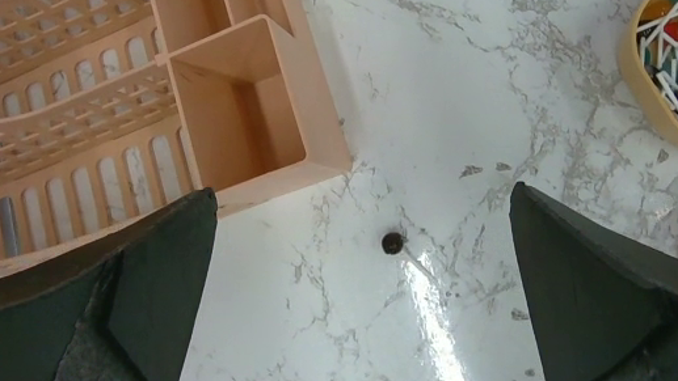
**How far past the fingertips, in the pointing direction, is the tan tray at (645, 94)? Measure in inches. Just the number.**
4.6

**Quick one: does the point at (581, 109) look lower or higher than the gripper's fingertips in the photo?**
Higher.

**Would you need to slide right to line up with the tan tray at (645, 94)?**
Yes.

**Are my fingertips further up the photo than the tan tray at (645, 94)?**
No.

